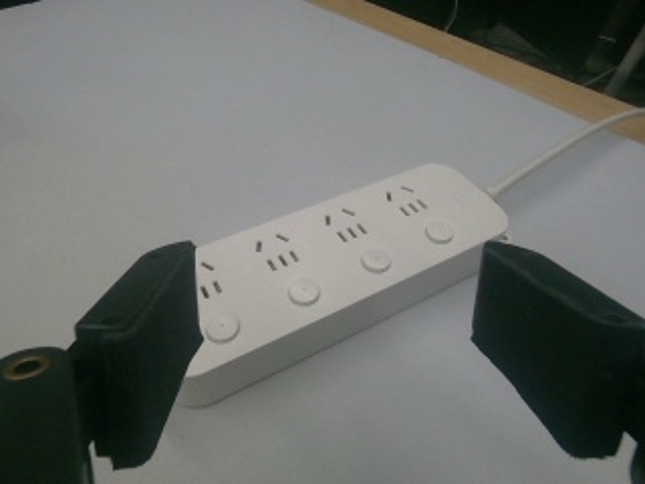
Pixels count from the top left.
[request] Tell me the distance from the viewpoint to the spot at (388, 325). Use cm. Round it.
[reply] 24cm.
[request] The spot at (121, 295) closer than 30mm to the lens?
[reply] Nope.
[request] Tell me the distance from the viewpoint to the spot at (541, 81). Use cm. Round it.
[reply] 43cm.
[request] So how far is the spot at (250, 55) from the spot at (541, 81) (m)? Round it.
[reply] 0.28m.
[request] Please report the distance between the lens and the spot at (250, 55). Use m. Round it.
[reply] 0.43m.
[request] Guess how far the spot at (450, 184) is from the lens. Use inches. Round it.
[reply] 11in.
